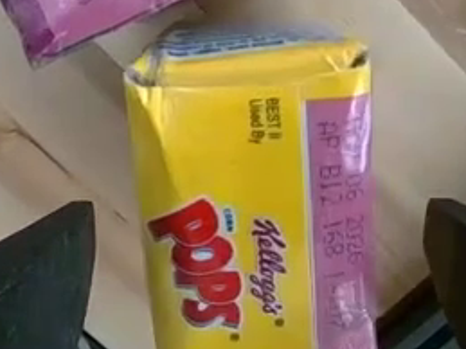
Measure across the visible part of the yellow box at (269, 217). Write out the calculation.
True size ≈ 3.9 cm
Endpoints: (143, 226), (369, 210)
Size in the image = √((369 - 143)² + (226 - 210)²) = 227 px
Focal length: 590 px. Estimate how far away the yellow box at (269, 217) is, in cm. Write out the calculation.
Distance from the camera = focal length × true size / size in the image = 590 × 3.9 / 227 = 10.1 cm
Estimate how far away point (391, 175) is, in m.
0.226
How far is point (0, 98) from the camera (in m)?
0.224
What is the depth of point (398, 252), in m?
0.234
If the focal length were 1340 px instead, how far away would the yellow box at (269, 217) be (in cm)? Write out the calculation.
Distance from the camera = focal length × true size / size in the image = 1340 × 3.9 / 227 = 23.0 cm
